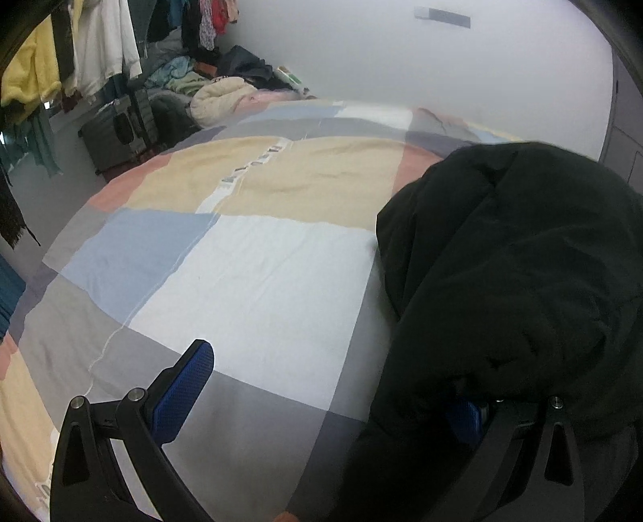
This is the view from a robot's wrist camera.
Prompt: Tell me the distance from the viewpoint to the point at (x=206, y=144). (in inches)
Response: 19.9 in

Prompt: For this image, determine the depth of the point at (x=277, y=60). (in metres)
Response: 1.281 m

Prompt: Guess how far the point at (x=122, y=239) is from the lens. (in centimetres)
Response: 28.5 cm

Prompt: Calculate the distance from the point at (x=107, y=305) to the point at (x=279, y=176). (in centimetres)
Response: 29.5 cm

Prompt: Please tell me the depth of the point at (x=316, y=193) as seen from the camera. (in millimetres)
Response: 307 mm

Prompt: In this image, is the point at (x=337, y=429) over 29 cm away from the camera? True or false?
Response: False

